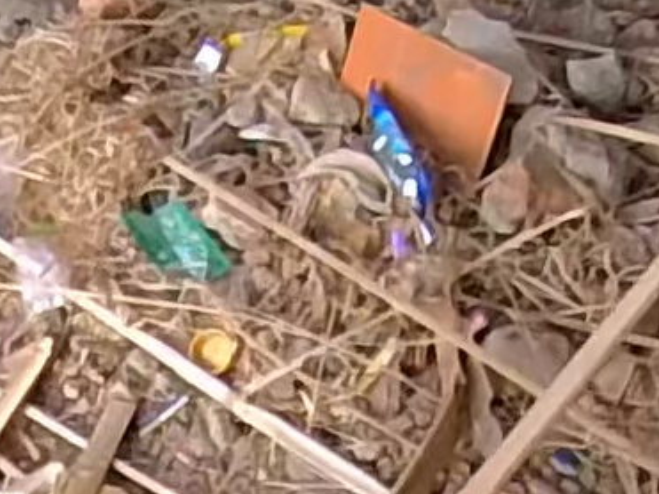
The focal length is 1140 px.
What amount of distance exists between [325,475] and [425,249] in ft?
0.73

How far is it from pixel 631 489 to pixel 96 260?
0.51m

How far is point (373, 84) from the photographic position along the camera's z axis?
1.12m

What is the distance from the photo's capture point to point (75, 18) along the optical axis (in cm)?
129.0

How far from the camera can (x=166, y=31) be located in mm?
1319

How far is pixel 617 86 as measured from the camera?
1144 mm

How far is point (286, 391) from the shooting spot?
3.183 feet

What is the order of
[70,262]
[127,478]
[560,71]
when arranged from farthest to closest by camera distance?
[560,71] > [70,262] > [127,478]

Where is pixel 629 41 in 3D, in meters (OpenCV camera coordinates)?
(0.335, -0.229, 1.249)

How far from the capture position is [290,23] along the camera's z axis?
4.240 ft

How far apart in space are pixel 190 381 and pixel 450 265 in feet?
0.81

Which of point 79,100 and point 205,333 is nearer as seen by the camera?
point 205,333

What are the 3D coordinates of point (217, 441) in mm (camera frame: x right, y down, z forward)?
(-94, 163, 962)

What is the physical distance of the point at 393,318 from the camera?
39.25 inches

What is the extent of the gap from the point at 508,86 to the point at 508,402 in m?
0.31

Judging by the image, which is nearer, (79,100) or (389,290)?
(389,290)

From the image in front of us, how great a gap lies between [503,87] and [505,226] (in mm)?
138

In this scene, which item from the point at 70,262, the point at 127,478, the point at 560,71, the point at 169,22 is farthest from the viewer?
the point at 169,22

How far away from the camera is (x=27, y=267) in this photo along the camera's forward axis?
3.456ft

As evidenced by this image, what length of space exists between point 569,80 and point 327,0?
32.1 centimetres

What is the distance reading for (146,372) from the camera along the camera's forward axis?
1005 millimetres

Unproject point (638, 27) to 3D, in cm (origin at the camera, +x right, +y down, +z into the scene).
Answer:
(34.9, -24.8, 126.4)

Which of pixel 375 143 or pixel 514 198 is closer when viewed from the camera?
pixel 514 198
